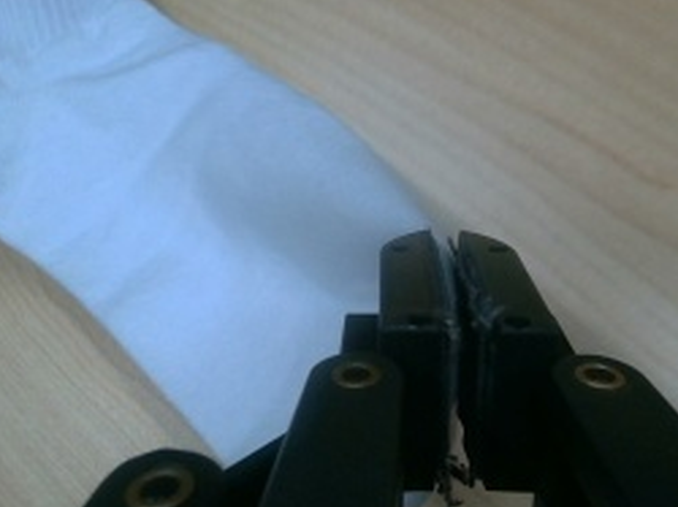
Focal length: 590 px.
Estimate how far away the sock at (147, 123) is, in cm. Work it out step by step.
Physical size: about 8.8 cm
Edges: (32, 256), (217, 43)
Size in pixels = sqrt((217 - 32)^2 + (256 - 43)^2) = 282 px
Distance = focal length * physical size / size in pixels = 590 * 8.8 / 282 = 18.4 cm
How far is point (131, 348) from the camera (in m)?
0.162
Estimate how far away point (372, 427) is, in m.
0.063
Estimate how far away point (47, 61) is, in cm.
19.6
